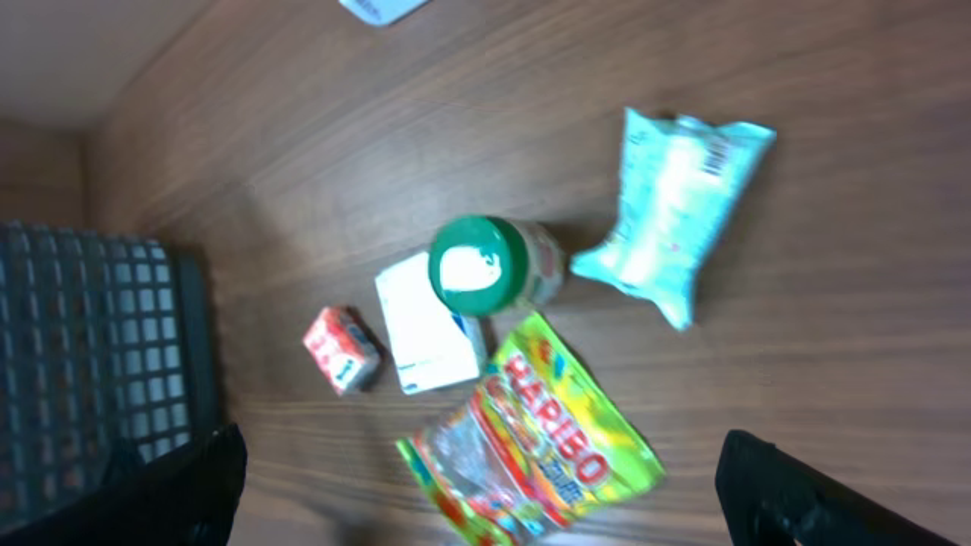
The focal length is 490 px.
Input: need width of the jar
Tell me briefly.
Output: 59 mm wide.
Input: Give the true size of the jar along its longest axis. Tell me briefly.
Output: Best guess, 96 mm.
Input: What's the camera depth reading for the jar? Answer in a sentence.
Output: It's about 304 mm away.
